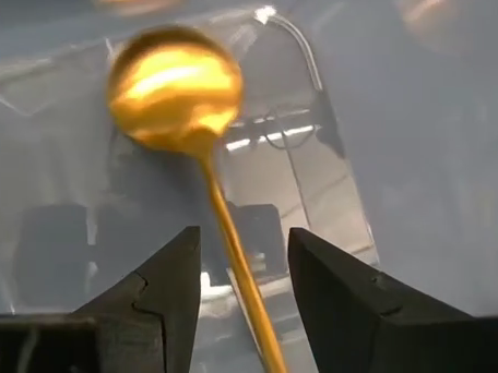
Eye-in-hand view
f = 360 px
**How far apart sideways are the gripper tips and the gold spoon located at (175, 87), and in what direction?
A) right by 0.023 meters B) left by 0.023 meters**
B

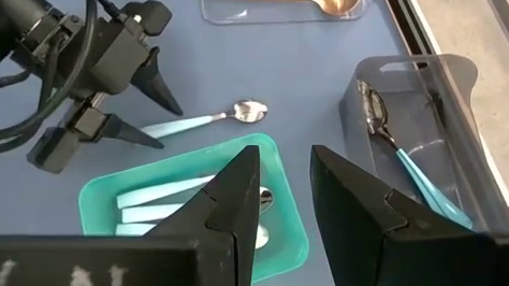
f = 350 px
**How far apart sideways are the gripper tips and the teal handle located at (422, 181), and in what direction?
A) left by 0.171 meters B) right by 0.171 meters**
B

